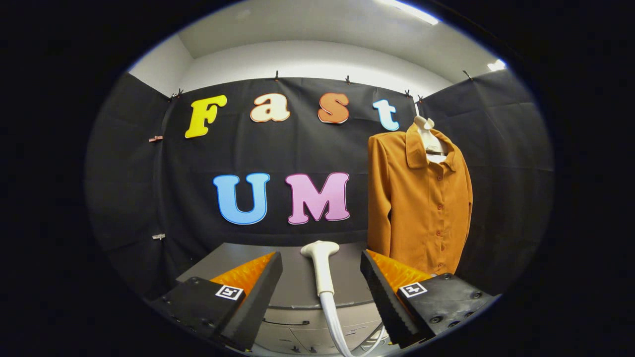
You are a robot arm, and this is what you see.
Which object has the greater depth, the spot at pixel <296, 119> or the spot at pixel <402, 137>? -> the spot at pixel <296, 119>
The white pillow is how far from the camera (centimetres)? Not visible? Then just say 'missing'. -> missing
